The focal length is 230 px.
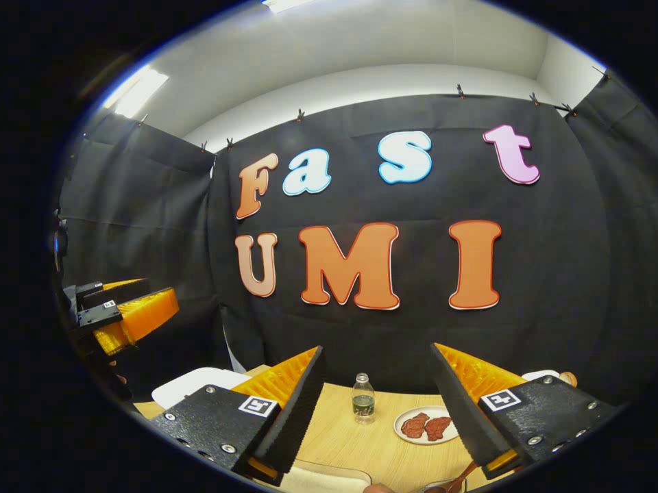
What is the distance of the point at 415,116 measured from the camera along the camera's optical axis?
2.165ft

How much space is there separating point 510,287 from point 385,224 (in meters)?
0.460

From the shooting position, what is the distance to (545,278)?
41.0 centimetres

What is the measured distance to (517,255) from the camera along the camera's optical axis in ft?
1.540

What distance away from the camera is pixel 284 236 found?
84.0 cm

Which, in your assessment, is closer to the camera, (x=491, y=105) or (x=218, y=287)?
(x=491, y=105)

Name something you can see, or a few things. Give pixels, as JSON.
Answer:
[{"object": "small water bottle", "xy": [363, 397]}, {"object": "rice cooker", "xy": [196, 386]}, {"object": "brown wooden spoon handle", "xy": [457, 482]}, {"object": "white plate", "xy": [421, 441]}]

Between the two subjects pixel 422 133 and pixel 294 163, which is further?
pixel 294 163

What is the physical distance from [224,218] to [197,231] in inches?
8.03

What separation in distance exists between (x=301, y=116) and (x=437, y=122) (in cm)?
60.9

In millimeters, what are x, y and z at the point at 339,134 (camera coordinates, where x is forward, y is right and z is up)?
(777, 21, 511)

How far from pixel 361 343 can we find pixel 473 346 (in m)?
0.379

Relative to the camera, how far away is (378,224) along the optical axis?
680mm

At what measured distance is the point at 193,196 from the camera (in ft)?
3.221

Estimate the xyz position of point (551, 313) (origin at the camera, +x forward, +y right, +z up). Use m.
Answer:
(0.378, 0.677, -0.246)

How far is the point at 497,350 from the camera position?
458 mm

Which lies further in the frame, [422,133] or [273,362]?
[273,362]

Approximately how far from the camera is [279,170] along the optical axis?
875 millimetres
